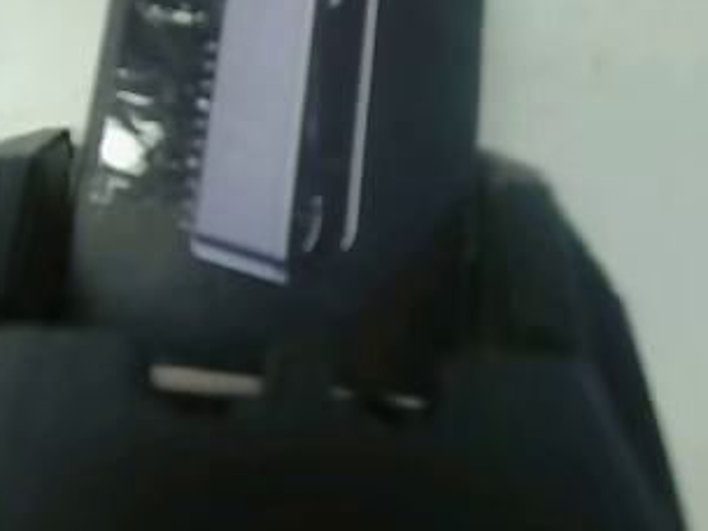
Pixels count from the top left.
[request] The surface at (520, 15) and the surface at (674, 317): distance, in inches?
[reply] 2.5in
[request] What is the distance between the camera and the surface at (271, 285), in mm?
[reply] 88mm
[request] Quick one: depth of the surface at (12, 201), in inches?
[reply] 3.1in
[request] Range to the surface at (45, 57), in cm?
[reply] 11.4cm
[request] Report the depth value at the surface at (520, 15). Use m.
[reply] 0.137m
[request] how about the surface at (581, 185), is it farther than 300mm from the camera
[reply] no
